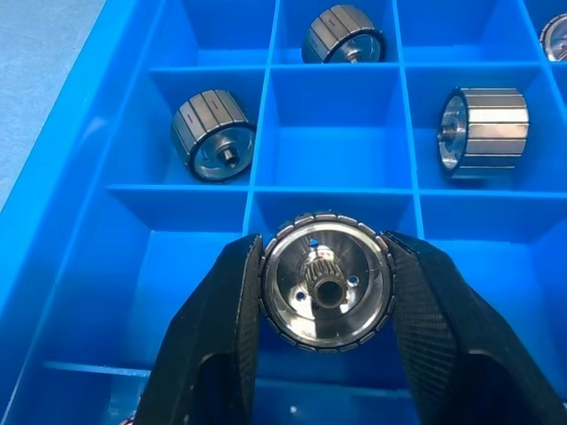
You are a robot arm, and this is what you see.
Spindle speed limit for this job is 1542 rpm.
Operator: How far does the metal roller @ (326, 282) lie from the point of view of this shot? Give it in cm. Number only.
Robot: 8.8
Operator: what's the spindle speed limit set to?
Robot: The spindle speed limit is 1542 rpm.
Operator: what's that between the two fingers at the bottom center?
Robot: It's a round, shiny metal part with a hollow hub in the middle, seen end-on.
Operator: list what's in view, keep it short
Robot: Blue compartment tray, metal cylindrical parts, black gripper fingers.
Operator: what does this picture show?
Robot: A black gripper is holding a shiny metal cylindrical part over a blue divided tray, with similar parts sitting in some of the compartments.
Operator: By how much does the camera's distance to the point at (384, 146) exceed its distance to the point at (66, 135)? Give it in cm. Number only.
Robot: 5.1
